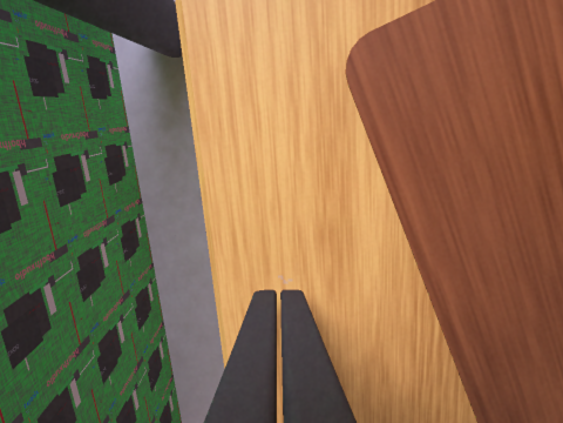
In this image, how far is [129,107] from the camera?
2.508ft

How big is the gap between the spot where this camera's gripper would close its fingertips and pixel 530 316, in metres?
0.076

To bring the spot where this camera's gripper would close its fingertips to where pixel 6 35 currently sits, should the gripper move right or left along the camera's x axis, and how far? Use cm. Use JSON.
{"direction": "left", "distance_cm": 32.7}

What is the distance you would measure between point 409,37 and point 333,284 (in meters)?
0.068

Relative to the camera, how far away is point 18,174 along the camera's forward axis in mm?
459

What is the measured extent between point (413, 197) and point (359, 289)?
0.100ft

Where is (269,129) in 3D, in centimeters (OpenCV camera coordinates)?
(-0.3, -2.1, 9.6)

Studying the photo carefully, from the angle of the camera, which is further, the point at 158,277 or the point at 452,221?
the point at 158,277

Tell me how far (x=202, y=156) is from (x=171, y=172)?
73.5 centimetres

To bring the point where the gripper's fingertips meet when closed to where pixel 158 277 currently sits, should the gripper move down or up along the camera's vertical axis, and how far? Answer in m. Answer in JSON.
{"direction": "down", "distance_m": 0.131}

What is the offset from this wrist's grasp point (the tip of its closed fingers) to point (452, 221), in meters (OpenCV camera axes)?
(0.048, -0.020, 0.001)

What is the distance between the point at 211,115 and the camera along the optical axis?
95 mm

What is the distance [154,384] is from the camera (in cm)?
81.8

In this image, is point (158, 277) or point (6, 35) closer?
point (6, 35)

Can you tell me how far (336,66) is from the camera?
0.299 ft

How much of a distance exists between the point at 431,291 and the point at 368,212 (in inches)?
1.21

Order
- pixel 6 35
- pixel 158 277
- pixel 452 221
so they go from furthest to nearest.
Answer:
pixel 158 277 > pixel 6 35 > pixel 452 221

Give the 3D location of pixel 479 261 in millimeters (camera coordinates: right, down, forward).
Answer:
(56, 14, 103)

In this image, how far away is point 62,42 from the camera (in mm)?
566

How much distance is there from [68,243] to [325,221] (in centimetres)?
55.1

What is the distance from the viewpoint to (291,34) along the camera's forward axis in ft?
0.294

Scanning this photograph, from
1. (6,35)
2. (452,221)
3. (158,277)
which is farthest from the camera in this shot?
(158,277)

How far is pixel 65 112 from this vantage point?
0.561 metres

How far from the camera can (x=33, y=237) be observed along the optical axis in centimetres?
47.8

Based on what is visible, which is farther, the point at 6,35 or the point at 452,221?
the point at 6,35

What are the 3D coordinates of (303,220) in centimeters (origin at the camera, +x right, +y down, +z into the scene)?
(0.6, 0.2, 10.2)

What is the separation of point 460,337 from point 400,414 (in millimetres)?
33
